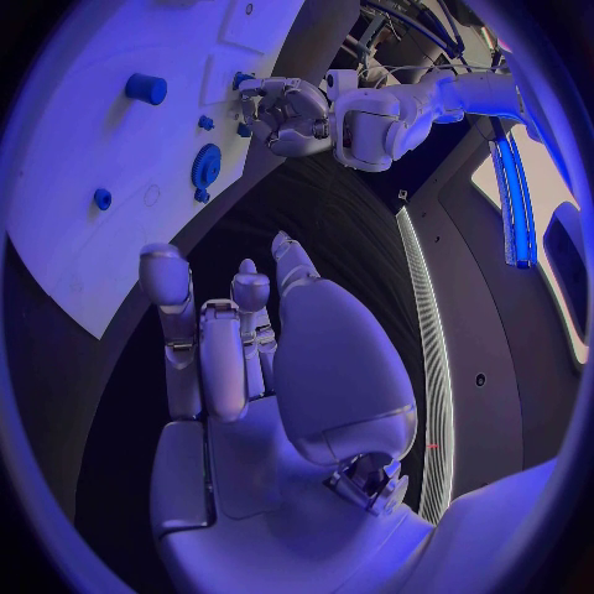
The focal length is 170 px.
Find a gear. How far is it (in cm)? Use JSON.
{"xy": [207, 165], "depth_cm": 20.0}
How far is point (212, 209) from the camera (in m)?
0.342
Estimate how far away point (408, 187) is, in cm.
219.8
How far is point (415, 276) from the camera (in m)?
1.695
